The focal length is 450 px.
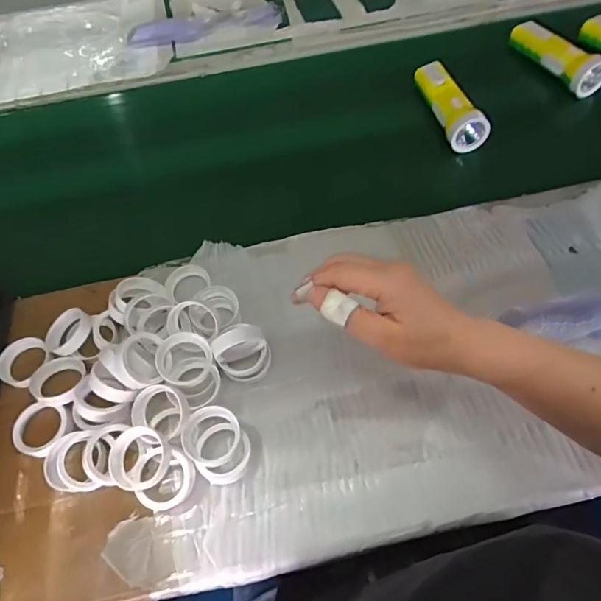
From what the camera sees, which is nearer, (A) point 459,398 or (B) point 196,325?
(A) point 459,398

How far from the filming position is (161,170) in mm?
1031

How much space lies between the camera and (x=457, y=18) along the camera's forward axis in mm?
781

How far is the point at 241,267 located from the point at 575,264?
1.264 ft

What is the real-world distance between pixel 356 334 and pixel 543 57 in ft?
2.082

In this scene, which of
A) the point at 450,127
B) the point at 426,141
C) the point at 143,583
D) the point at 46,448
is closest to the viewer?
the point at 143,583

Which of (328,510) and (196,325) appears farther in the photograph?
(196,325)

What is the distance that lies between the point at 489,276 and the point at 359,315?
0.839 ft

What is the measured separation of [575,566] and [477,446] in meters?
0.190

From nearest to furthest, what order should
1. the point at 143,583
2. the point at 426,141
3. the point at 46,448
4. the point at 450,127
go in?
the point at 143,583 → the point at 46,448 → the point at 450,127 → the point at 426,141

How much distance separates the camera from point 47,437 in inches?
17.41

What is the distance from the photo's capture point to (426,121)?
2.285 feet

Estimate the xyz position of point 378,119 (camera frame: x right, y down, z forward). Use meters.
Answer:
(0.135, -0.313, 0.775)

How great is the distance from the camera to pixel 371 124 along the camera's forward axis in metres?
0.790

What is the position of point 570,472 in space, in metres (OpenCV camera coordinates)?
(0.243, 0.155, 0.403)

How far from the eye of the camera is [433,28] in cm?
75.8

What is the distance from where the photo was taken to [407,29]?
0.757 metres

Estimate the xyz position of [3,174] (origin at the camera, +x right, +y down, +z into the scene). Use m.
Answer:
(-0.620, -0.262, 0.934)

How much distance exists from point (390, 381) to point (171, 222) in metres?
0.796

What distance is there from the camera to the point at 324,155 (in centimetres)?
89.7

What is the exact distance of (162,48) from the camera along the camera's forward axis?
0.817m

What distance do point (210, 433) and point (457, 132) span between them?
0.495 m

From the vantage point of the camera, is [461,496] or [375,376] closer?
[461,496]
